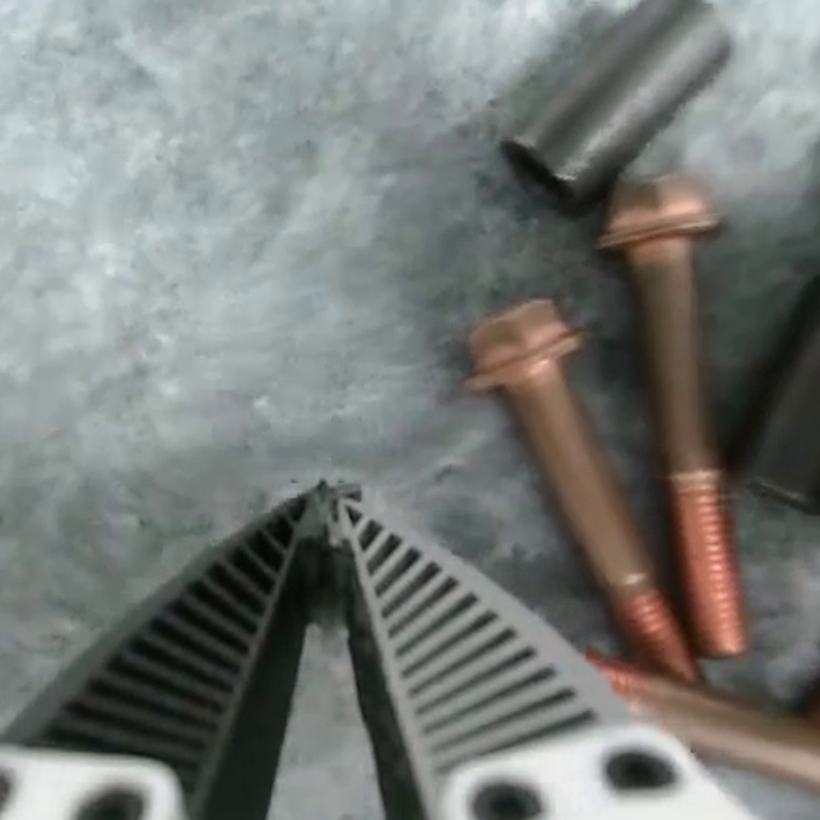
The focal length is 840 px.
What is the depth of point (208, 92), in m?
0.145
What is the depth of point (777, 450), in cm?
12.1
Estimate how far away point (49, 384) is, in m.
0.144
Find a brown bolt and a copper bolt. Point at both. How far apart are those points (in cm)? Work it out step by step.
Brown bolt: at (517, 347), depth ≈ 12.4 cm
Copper bolt: at (658, 216), depth ≈ 12.2 cm
Gap in the image plane ≈ 2.7 cm
Depth gap = 12.4 − 12.2 = 0.2 cm
Straight-line distance = √(gap in the image plane² + depth gap²) = √(2.7² + 0.2²) = 2.7 cm
